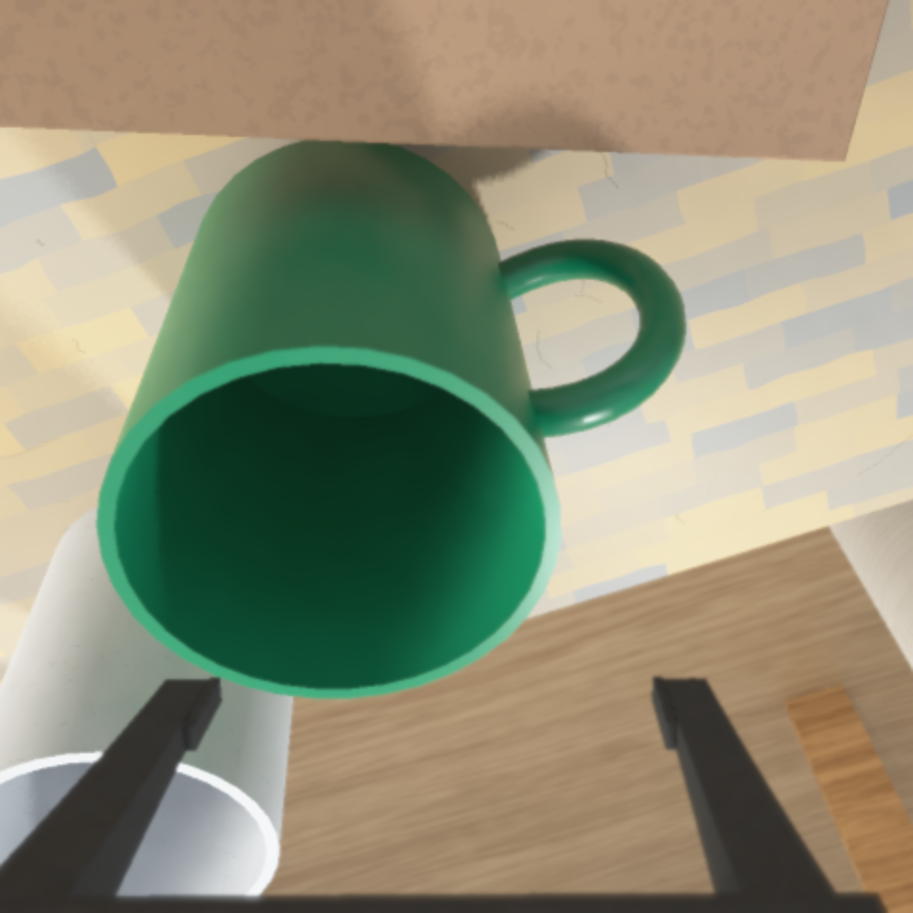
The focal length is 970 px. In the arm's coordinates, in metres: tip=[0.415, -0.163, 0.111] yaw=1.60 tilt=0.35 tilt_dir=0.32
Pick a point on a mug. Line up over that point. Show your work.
Mug: at (347, 465)
Spot straight below the gripper: (412, 290)
Error right in the picture ≈ -0.020 m
Error up in the picture ≈ -0.040 m
Picture right, in the arm's axes = (cos(yaw), sin(yaw)) = (cos(1.60), sin(1.60)) = (-0.029, 1.000)
Picture up, in the arm's axes = (-sin(yaw), cos(yaw)) = (-1.000, -0.029)
Move = error right × picture right + error up × picture up = -0.020 × (-0.029, 1.000) + (-0.040) × (-1.000, -0.029) = (0.041, -0.019) m
New position = tip + move = (0.415, -0.163) + (0.041, -0.019) = (0.456, -0.182) m
Length of the move = √(0.041² + (-0.019)²) = 0.045 m
Lined up before the move (within 0.02 m)? 0.045 ≥ 0.02, so no
